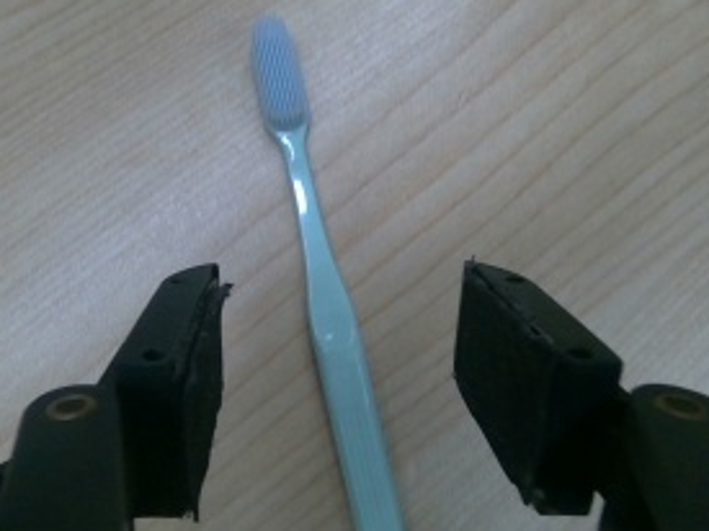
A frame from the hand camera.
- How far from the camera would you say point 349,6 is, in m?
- approx. 0.153m
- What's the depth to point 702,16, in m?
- approx. 0.165m
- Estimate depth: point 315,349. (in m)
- approx. 0.150m
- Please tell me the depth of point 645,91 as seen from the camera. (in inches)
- approx. 6.4in
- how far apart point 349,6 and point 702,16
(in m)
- approx. 0.096m
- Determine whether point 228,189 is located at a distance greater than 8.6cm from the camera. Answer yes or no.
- yes
